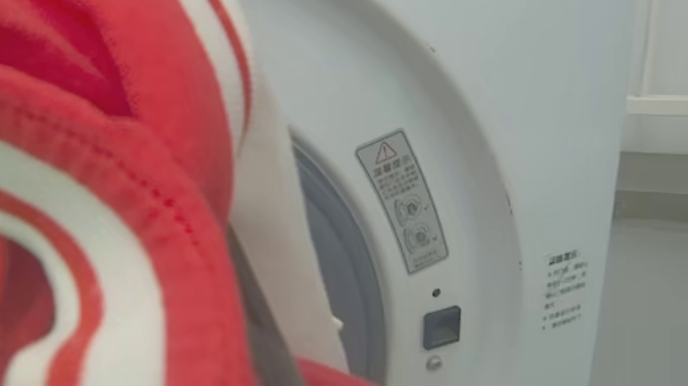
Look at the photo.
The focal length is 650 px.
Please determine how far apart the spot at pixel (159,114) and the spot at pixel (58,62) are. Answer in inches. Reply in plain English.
It's about 0.5 in.

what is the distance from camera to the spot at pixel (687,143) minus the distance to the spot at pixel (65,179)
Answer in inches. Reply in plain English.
It's 73.5 in deeper.

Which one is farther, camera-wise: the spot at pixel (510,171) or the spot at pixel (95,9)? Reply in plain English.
The farther one is the spot at pixel (510,171).

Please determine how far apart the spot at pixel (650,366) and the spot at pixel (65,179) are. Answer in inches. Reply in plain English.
About 48.2 in, straight-line.

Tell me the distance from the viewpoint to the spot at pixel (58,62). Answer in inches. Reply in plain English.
Estimated at 2.9 in.

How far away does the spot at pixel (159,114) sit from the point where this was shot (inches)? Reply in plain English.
Estimated at 2.9 in.

